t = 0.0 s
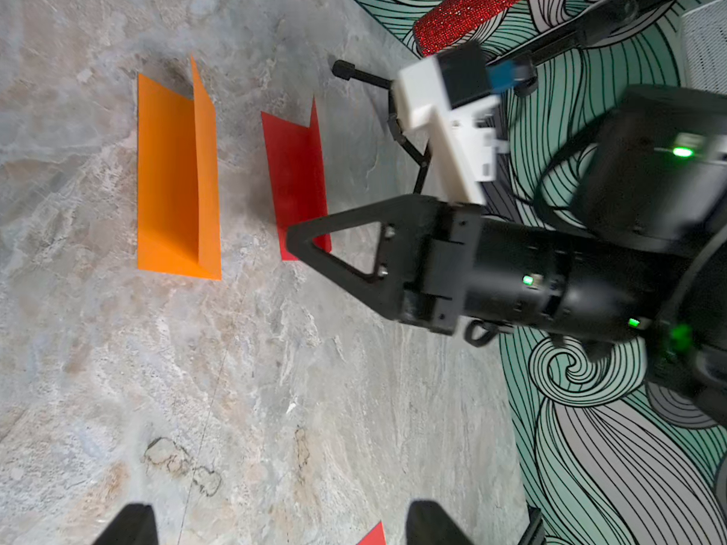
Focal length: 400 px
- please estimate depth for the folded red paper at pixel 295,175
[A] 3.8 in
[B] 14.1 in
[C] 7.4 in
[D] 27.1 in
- B
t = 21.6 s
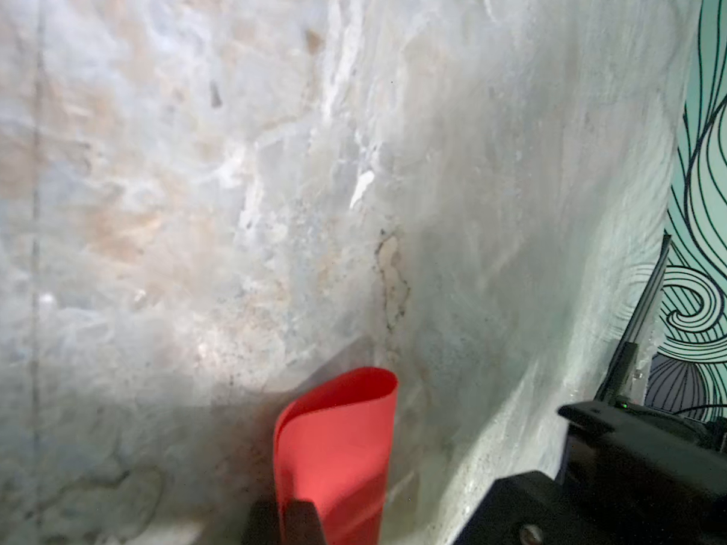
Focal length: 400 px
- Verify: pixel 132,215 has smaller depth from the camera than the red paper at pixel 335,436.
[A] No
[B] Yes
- B
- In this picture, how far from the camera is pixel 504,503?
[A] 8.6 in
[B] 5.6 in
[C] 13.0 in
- B
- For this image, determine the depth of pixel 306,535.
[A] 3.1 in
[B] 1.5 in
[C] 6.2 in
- A
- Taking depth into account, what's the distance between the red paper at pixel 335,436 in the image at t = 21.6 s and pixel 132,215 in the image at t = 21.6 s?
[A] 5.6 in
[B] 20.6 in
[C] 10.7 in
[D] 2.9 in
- D
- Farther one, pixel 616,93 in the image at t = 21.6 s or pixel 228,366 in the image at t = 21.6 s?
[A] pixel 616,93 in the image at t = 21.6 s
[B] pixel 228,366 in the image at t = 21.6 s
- A
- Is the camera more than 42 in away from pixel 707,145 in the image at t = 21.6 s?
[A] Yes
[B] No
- B
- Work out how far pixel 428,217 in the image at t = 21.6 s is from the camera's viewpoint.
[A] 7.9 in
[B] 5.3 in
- B
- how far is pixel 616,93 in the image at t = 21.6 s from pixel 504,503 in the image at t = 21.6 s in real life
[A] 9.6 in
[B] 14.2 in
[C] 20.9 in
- A
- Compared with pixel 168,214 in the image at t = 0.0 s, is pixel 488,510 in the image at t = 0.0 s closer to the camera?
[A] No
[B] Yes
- A
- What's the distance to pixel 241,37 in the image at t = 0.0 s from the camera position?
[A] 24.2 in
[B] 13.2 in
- B
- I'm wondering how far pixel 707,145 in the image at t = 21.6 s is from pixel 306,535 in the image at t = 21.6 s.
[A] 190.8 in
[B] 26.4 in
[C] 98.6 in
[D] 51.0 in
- B
